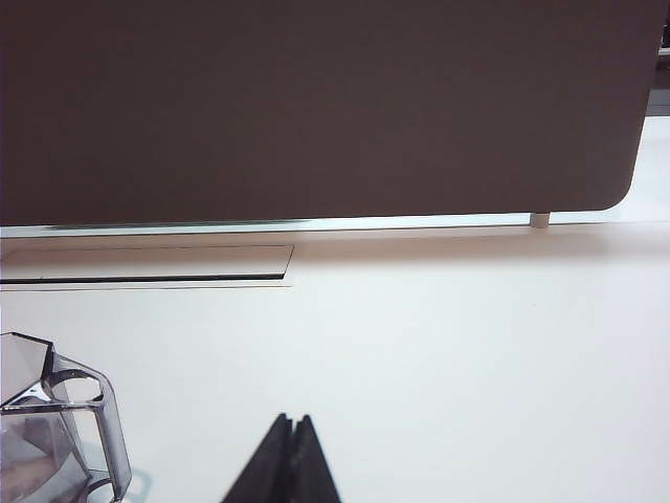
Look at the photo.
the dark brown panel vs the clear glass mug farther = dark brown panel
